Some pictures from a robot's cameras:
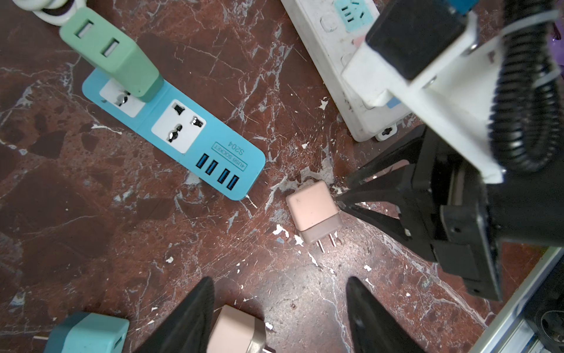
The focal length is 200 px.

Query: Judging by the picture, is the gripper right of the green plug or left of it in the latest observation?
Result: right
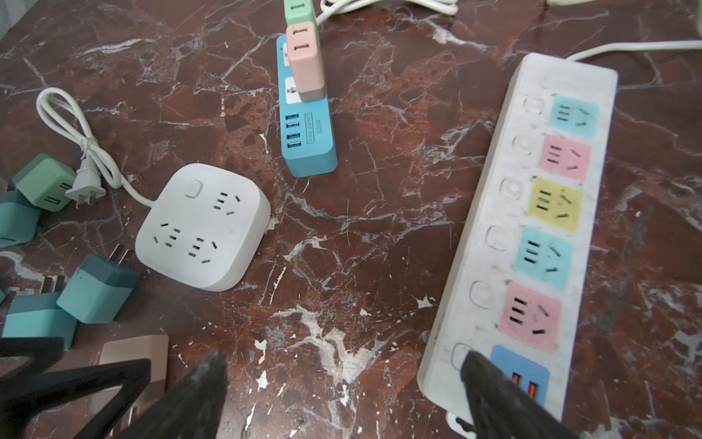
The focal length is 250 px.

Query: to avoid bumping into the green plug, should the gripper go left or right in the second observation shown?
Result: right
